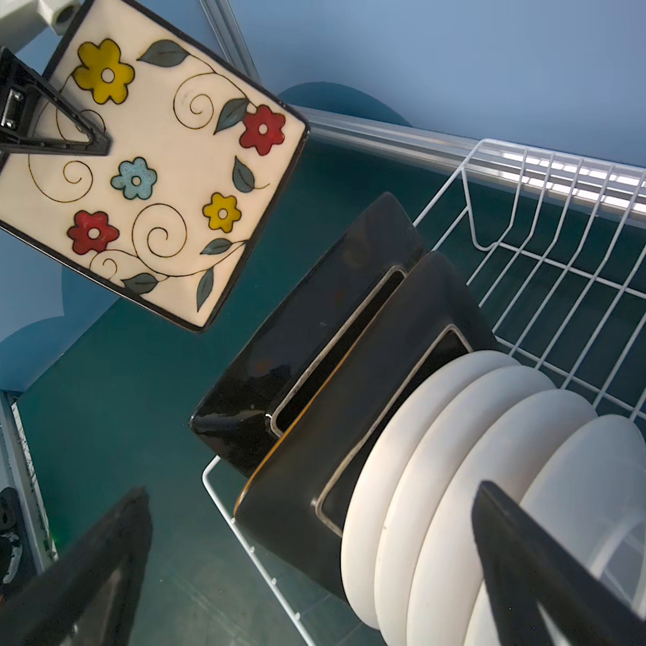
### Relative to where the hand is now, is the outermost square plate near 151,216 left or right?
left

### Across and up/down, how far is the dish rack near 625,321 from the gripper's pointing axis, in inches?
right: 12.5 inches; down: 3.5 inches

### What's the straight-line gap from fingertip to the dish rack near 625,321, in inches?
16.4 inches

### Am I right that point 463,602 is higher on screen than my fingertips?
no

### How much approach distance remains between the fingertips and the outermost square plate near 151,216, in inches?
9.9 inches

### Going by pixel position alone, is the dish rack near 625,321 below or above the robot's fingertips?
above

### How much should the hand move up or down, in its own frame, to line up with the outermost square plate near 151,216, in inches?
up: 0.3 inches

